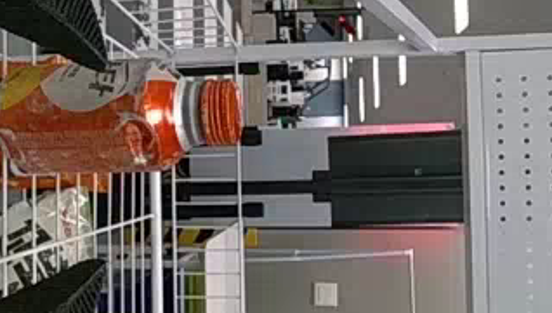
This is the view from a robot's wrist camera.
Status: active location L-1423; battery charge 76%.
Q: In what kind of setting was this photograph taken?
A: It was taken indoors, beside a white wire basket or rack in what looks like a workspace.
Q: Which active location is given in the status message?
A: Location L-1423
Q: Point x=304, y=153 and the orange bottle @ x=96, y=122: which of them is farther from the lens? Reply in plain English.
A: Between point x=304, y=153 and the orange bottle @ x=96, y=122, the more distant from the lens is point x=304, y=153.
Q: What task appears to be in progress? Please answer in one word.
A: Grasping
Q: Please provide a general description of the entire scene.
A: A bottle with an orange cap and an orange-red label or contents lies sideways in the image, between dark gripper fingers and in front of a white wire basket or rack. Other packaged items are partly visible behind the wires. The background shows an indoor space with a dark upright fixture, a perforated light-coloured panel and ceiling lights.
